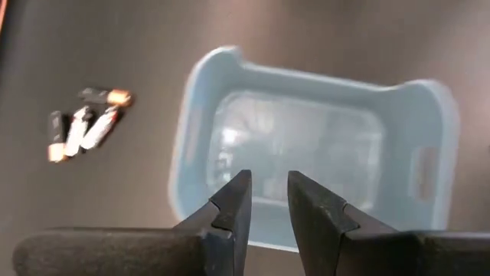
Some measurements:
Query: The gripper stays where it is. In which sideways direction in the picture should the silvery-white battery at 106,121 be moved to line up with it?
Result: right
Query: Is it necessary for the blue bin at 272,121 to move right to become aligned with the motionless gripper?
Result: no
